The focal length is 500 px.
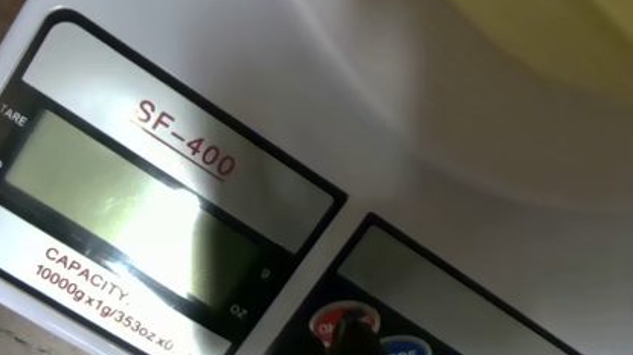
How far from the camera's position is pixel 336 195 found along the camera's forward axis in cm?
10.3

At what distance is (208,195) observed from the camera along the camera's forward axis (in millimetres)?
102

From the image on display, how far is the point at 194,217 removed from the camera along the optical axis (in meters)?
0.103

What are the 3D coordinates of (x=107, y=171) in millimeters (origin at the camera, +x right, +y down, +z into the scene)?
(-42, -1, 101)

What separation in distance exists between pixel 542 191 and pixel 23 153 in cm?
10.4

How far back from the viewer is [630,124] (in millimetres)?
94

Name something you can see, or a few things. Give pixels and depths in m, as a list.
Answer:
- white scale [478, 133]: 0.094 m
- blank grey display [128, 211]: 0.102 m

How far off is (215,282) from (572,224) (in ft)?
0.258

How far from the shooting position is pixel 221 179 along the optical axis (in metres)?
0.101

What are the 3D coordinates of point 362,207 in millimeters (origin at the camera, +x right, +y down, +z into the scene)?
(10, 6, 104)

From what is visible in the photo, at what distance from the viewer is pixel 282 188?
102 millimetres

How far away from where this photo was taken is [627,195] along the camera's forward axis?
0.326ft

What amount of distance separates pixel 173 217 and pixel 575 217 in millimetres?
86

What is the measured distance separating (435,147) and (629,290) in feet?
0.196

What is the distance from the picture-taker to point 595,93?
0.302 feet
